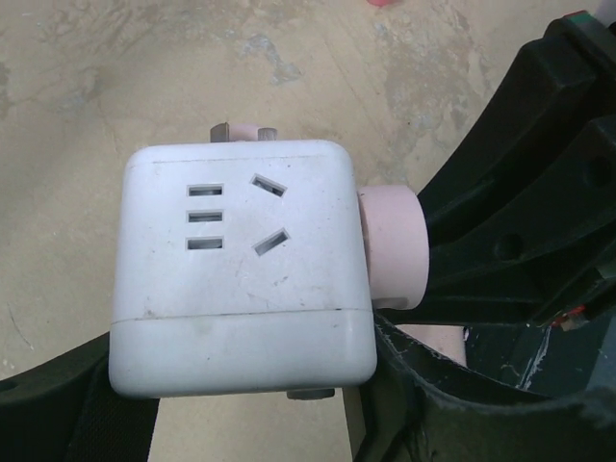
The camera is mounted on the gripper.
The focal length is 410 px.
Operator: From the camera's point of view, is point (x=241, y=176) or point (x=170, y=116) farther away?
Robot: Point (x=170, y=116)
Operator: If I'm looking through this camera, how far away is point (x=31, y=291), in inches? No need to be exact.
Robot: 10 inches
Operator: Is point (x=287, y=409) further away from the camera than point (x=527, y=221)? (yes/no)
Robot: Yes
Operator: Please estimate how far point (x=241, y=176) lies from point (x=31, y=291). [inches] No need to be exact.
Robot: 10 inches
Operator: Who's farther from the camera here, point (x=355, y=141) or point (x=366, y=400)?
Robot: Point (x=355, y=141)
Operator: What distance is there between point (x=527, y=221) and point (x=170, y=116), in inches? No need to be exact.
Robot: 11 inches
